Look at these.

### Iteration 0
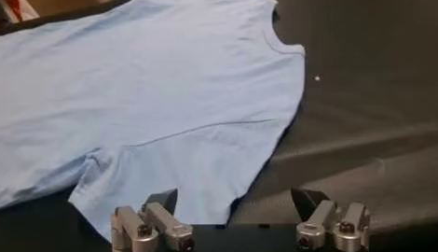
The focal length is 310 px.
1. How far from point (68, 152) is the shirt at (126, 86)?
Approx. 115 mm

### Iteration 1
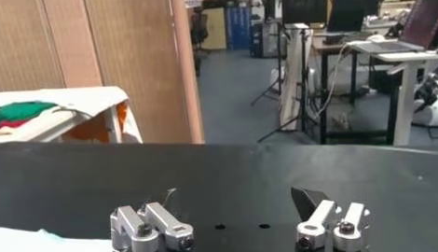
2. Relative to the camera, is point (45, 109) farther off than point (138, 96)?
No
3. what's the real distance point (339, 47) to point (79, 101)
Approx. 1645 mm
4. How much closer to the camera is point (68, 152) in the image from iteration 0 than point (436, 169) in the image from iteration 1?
163 mm
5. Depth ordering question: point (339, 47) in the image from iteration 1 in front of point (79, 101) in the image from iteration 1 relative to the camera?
No
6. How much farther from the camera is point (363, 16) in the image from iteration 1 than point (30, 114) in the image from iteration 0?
2443 mm
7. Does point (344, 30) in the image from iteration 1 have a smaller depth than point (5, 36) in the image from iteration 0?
No
